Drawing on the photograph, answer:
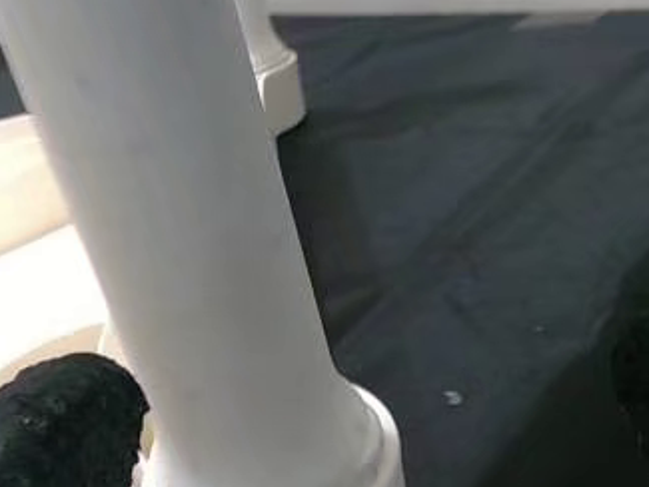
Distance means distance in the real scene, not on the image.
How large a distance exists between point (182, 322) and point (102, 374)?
54 mm

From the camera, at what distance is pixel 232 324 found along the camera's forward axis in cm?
15.2

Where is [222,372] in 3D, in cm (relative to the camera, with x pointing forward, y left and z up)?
(15.5, 1.9, -2.5)

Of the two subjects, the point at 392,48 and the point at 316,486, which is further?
the point at 392,48

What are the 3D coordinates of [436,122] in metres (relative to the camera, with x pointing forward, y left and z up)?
(0.441, -0.060, 0.064)

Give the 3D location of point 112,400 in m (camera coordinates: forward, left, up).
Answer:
(0.095, 0.025, -0.018)

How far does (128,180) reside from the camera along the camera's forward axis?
140mm

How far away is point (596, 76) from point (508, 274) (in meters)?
0.219

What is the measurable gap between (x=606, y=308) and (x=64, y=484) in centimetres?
22.0

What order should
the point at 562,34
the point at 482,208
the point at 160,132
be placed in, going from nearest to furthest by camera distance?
the point at 160,132
the point at 482,208
the point at 562,34

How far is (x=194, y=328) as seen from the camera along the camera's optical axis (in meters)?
0.151

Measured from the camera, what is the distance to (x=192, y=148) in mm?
141

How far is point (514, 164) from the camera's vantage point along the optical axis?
37.2 centimetres

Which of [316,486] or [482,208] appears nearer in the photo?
[316,486]

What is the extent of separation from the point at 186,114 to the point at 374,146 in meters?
0.294

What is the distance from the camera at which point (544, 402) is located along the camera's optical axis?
230mm

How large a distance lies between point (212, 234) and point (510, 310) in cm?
15.0

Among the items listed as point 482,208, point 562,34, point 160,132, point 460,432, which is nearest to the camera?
point 160,132

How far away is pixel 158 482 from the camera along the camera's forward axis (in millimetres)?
169

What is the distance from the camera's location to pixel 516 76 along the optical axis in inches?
19.21

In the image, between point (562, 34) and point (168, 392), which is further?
point (562, 34)

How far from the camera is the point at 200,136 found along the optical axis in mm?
141
